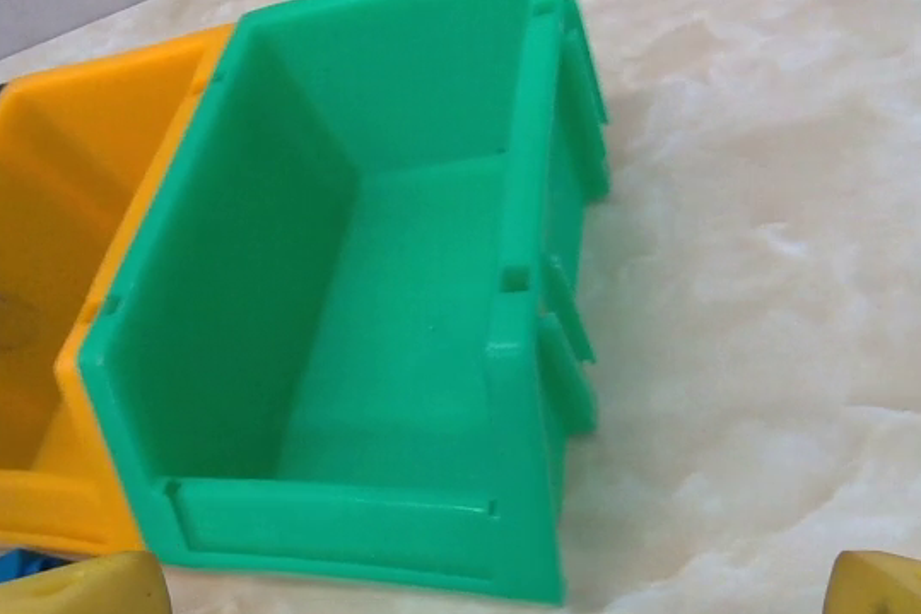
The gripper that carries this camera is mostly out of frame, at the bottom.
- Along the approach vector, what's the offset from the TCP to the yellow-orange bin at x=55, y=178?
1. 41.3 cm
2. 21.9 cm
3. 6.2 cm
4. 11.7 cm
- 2.
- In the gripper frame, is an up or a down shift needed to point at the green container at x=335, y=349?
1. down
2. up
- 1.
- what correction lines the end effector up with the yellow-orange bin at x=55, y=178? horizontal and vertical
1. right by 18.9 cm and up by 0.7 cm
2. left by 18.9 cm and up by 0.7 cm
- 2.
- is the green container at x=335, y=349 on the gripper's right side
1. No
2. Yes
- 1.
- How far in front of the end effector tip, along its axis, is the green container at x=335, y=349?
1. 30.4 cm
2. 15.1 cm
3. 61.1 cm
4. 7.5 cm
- 2.
